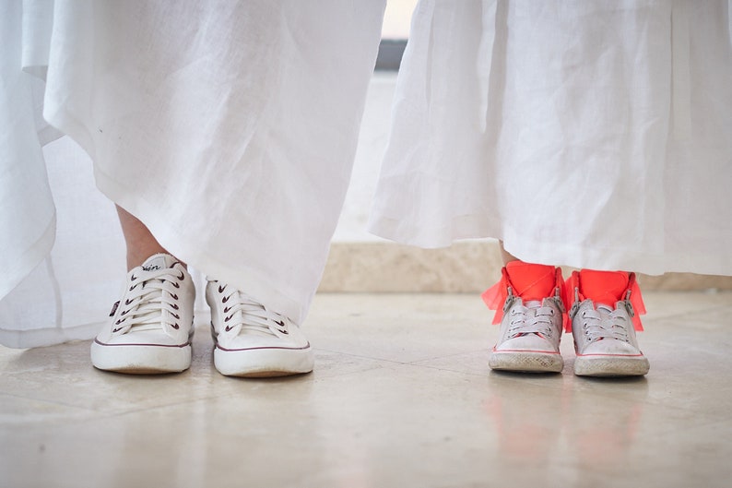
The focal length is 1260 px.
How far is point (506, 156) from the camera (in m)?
1.40
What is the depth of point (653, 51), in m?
1.31
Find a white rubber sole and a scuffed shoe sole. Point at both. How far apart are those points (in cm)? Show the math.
White rubber sole: at (264, 362), depth ≈ 126.8 cm
Scuffed shoe sole: at (141, 358), depth ≈ 127.1 cm
Gap across the image ≈ 12.4 cm
Depth gap = 127.1 − 126.8 = 0.3 cm
Distance = √(gap across the image² + depth gap²) = √(12.4² + 0.3²) = 12.4 cm
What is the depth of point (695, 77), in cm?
134.2
